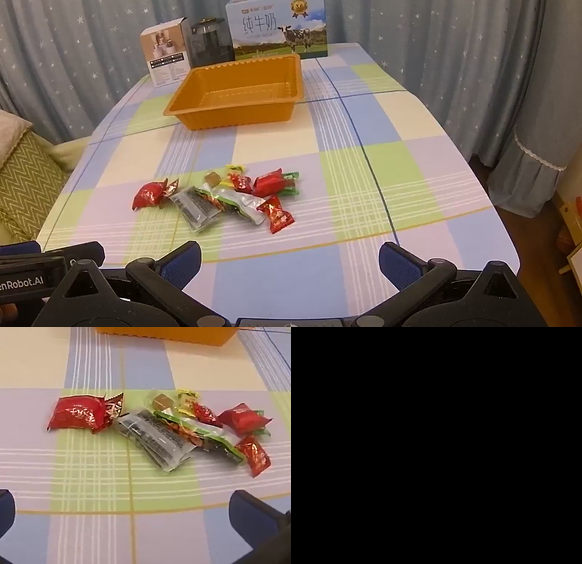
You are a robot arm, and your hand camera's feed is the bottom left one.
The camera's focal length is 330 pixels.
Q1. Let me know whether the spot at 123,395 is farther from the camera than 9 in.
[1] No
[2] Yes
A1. 2

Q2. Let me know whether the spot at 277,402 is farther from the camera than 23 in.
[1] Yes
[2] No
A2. 2

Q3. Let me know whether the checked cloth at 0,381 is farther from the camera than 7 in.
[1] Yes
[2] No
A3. 1

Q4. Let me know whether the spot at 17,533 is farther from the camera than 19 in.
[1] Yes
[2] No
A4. 2

